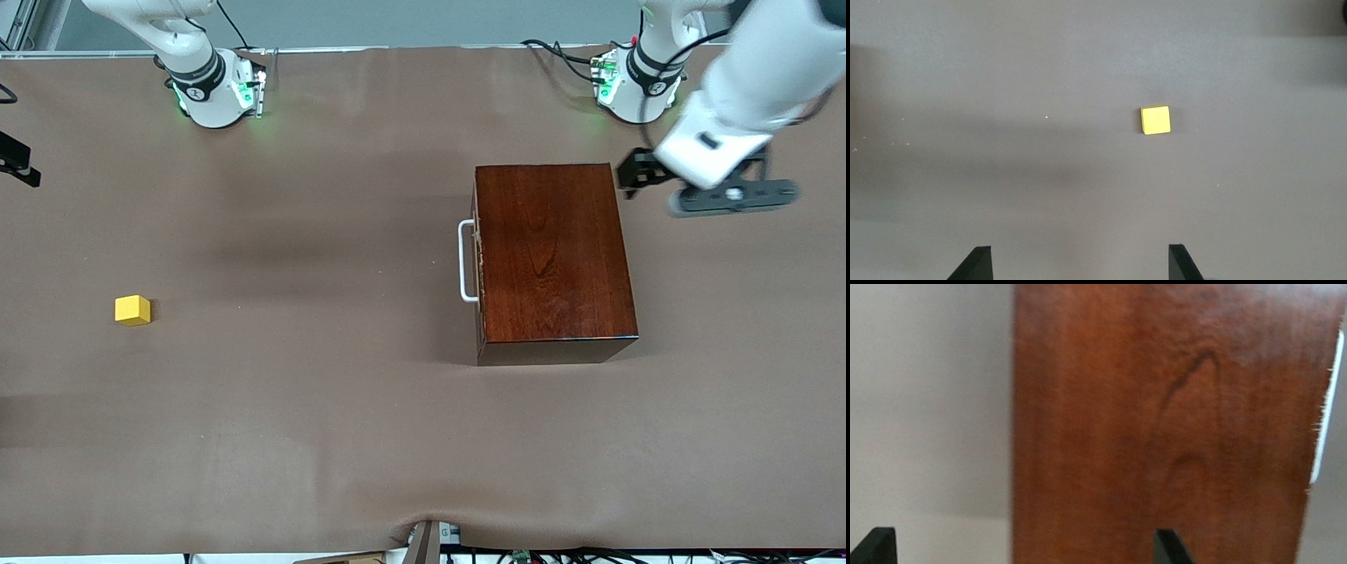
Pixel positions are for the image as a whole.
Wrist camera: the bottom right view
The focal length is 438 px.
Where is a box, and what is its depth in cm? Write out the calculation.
Pixel: (1173, 392)
Edges: (1012, 391), (1324, 401)
Size in pixels = √((1324 − 1012)² + (401 − 391)²) = 312 px
Real size ≈ 25.3 cm
Depth = focal length × real size / size in pixels = 438 × 25.3 / 312 = 35.5 cm
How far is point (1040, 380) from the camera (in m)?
0.358
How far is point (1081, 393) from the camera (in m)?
0.359
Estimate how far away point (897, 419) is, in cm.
60.1
